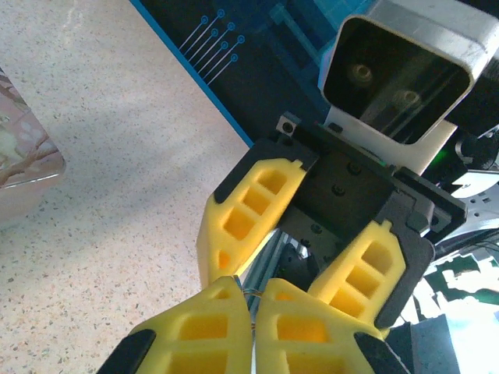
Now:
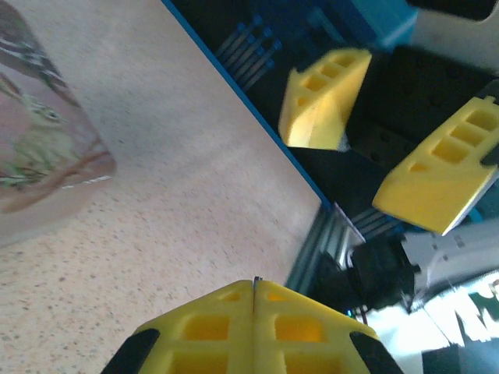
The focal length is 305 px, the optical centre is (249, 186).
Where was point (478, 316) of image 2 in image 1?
[432, 297]
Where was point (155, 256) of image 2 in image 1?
[113, 253]
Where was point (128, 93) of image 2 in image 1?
[83, 87]
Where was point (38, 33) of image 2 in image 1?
out of view
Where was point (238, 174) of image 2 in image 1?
[200, 168]
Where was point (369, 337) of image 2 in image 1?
on the gripper
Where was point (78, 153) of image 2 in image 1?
[23, 152]
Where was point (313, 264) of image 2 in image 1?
[276, 255]
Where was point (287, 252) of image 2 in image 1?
hidden
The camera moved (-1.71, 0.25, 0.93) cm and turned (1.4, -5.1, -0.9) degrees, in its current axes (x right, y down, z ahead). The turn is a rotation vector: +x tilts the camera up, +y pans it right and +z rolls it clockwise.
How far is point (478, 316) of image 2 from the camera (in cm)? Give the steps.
Same point in image 1: (432, 297)
Lens distortion: small
With the camera's turn undone = (432, 297) rotated by (-1.4, 5.1, 0.9) degrees = (471, 316)
Disparity in x = 471 - 478 = -7 px, too small to triangulate
Estimated depth: about 111.4 cm
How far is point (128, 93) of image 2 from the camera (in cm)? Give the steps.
Same point in image 1: (83, 87)
Lens distortion: small
With the camera's turn undone = (83, 87) rotated by (-1.4, 5.1, 0.9) degrees = (119, 97)
Disparity in x = 119 - 128 = -9 px, too small to triangulate
Estimated depth: about 43.2 cm
